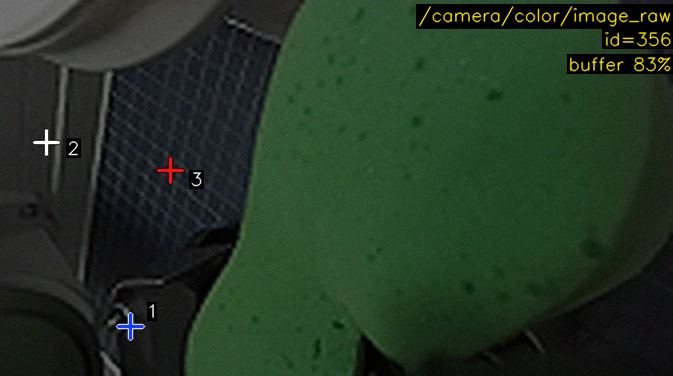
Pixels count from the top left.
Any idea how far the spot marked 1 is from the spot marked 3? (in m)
0.455 meters
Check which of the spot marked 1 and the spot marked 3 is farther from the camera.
The spot marked 3
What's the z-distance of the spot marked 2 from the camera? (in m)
0.937 meters
